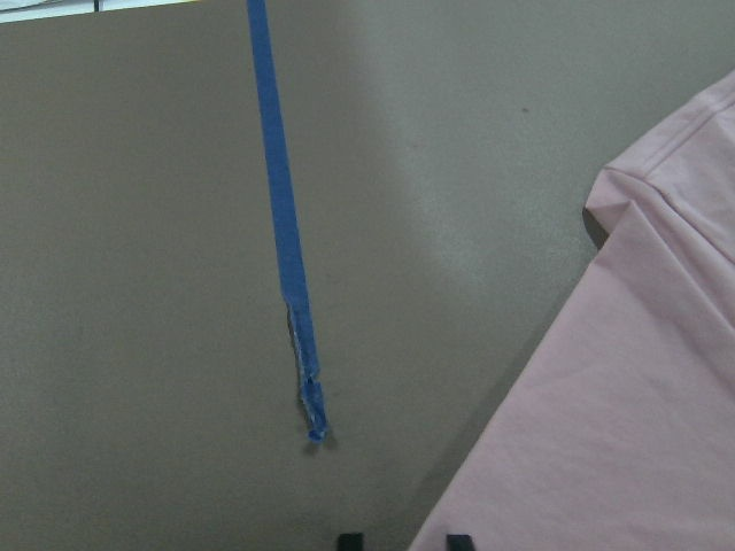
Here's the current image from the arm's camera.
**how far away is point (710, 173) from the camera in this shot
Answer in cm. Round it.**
From the lens, point (710, 173) is about 24cm away.

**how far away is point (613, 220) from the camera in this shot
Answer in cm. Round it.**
From the lens, point (613, 220) is about 22cm away.

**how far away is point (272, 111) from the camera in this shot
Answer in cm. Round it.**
From the lens, point (272, 111) is about 26cm away.

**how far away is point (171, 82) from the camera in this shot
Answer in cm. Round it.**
From the lens, point (171, 82) is about 27cm away.

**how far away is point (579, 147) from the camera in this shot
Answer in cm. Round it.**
From the lens, point (579, 147) is about 25cm away.

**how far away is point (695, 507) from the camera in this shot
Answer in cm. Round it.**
From the lens, point (695, 507) is about 17cm away.

